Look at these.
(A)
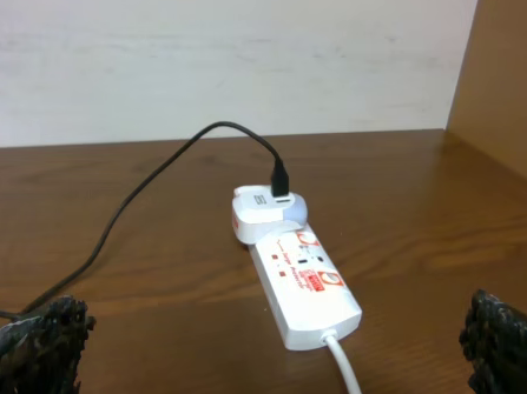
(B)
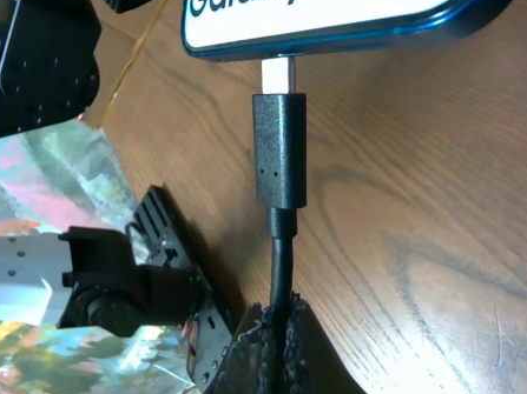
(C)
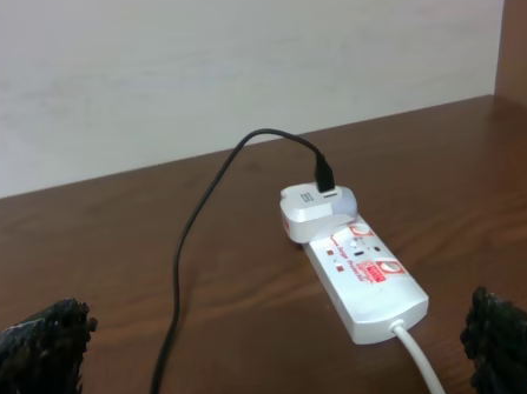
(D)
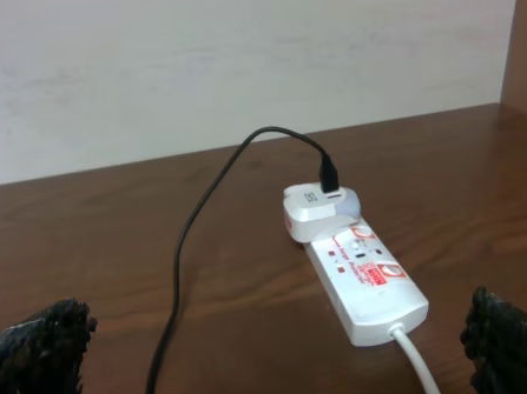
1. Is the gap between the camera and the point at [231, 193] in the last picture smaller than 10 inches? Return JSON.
{"result": false}
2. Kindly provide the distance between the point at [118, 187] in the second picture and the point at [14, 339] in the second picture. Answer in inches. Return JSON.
{"result_in": 20.5}
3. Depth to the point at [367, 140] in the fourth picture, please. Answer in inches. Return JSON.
{"result_in": 23.0}
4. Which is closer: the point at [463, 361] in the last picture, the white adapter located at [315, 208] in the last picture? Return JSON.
{"result": "point at [463, 361] in the last picture"}
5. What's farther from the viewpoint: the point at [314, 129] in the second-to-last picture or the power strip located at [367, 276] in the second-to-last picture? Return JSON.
{"result": "point at [314, 129] in the second-to-last picture"}
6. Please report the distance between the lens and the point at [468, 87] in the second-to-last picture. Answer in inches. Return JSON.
{"result_in": 26.1}
